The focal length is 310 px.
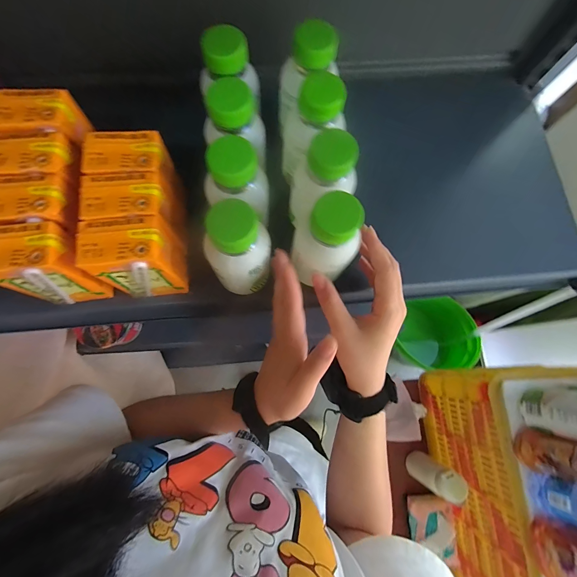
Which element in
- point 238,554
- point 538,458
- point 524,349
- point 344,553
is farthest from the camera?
point 524,349

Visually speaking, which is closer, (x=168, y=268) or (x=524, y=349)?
(x=168, y=268)

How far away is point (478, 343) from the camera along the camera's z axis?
124.0 cm

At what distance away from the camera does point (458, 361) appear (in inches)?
52.67

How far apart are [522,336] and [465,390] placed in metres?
0.65

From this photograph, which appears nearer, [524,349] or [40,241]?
[40,241]

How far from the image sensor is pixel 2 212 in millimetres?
246

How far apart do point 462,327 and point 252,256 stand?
130.9 cm

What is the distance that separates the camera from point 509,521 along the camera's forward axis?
62.4 centimetres

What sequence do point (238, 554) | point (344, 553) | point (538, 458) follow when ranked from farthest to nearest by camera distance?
point (538, 458), point (344, 553), point (238, 554)

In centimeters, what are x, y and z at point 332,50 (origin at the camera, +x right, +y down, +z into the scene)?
(4.0, -22.3, 28.6)

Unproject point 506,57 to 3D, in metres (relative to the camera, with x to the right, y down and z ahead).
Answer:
(0.300, -0.321, 0.434)

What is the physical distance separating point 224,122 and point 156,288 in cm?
17.9

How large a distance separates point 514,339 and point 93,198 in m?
1.43

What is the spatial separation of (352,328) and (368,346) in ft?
0.07

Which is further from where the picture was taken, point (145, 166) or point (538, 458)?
point (538, 458)

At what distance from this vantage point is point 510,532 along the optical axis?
0.62 m

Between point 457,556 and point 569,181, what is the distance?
101.5 centimetres

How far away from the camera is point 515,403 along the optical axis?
2.063 feet

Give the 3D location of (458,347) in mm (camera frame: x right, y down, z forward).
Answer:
(726, 250, 1350)

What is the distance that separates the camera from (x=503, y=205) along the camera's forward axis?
19.37 inches

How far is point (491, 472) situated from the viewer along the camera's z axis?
0.66m

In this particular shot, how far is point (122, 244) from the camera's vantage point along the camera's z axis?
0.24m
